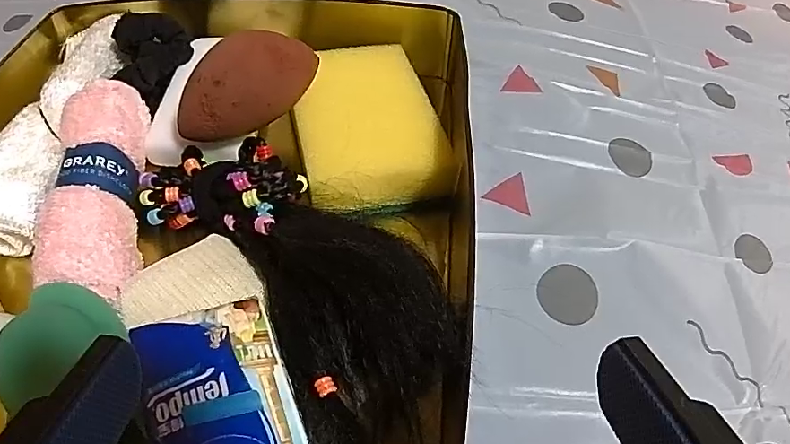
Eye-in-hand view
> Sweeping a ruler's edge bottom-to-top across the picture, which object does it meet first, the brown egg-shaped sponge near 255,74 or the yellow sponge near 374,143?
The yellow sponge.
> Is it wrong to say that the yellow sponge near 374,143 sits right of the brown egg-shaped sponge near 255,74 from the camera's point of view?
No.
> After turning the picture upside down, would the yellow sponge near 374,143 end up nearer the bottom edge than the brown egg-shaped sponge near 255,74?
No.
> A hand reaching in from which edge of the photo is less likely to knock the brown egg-shaped sponge near 255,74, left or right?
Right.
